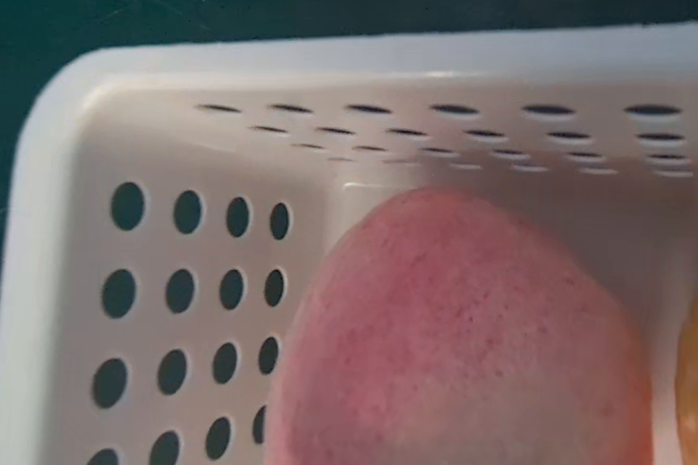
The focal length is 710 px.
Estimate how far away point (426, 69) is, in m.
0.095
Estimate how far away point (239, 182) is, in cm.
15.2
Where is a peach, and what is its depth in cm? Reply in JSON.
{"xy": [457, 409], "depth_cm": 10.7}
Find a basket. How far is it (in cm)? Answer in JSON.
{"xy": [22, 388], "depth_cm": 11.6}
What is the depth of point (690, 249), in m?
0.153
